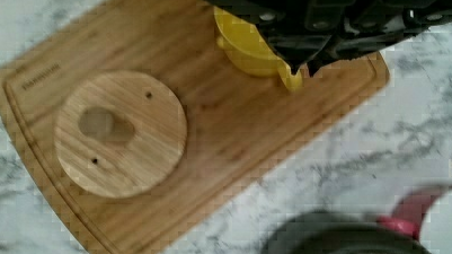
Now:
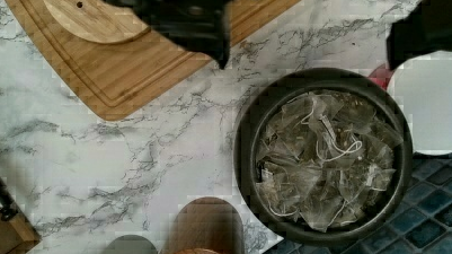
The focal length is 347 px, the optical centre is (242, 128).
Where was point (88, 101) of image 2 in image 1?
out of view
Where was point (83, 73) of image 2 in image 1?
[94, 226]
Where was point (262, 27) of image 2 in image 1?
[277, 164]
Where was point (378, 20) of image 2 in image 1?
[396, 152]
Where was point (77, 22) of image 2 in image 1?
[88, 175]
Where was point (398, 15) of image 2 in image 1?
[417, 144]
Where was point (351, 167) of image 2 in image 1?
out of view
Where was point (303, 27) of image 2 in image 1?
[321, 163]
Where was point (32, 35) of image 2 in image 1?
[42, 189]
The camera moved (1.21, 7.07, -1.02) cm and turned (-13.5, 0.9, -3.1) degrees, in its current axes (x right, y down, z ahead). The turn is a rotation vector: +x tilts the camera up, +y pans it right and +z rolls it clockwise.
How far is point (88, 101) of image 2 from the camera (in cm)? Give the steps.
Same point in image 1: out of view, so can't triangulate
Estimated depth ≈ 41.2 cm
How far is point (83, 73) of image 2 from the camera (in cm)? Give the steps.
Same point in image 1: (94, 226)
Lens distortion: small
With the camera's turn undone = (94, 226) rotated by (13.5, -0.9, 3.1) degrees = (90, 134)
Parallax in y = 134 - 73 = 61 px
Pixels from centre = 134 - 128 = 6 px
Depth = (focal length * move down - pixels from centre * move ahead) / parallax = (347 * 7.07 - 6 * (-1.02)) / 61 = (2453.29 - (-6.12)) / 61 = 2459.41 / 61 = 40.3 cm
